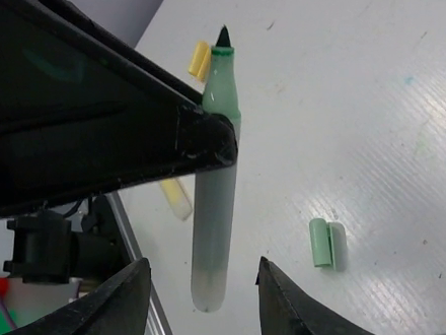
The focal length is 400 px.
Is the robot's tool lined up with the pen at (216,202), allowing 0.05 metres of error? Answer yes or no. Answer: Yes.
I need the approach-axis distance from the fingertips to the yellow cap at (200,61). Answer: About 37.1 centimetres.
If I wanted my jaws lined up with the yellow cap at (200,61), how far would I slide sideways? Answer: Left by 1.8 centimetres.
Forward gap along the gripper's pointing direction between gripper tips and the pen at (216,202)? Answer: About 1.1 centimetres.
